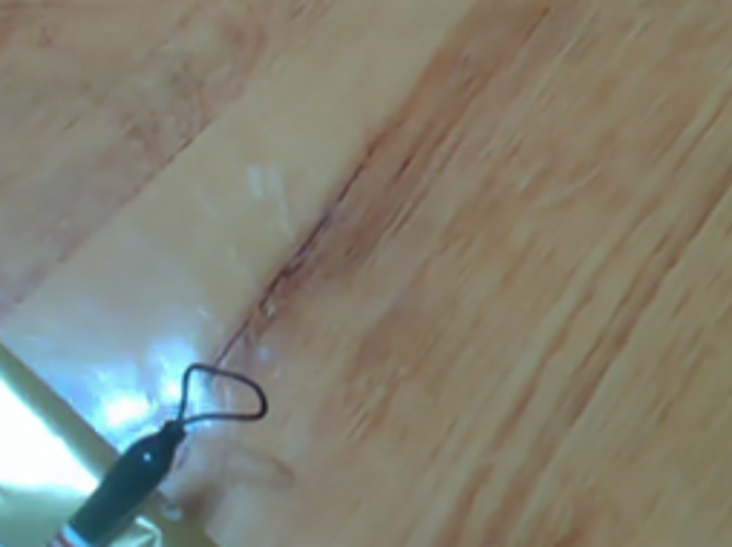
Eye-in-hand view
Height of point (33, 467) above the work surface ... 0.053 m
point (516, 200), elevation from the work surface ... 0.000 m
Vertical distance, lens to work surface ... 0.311 m
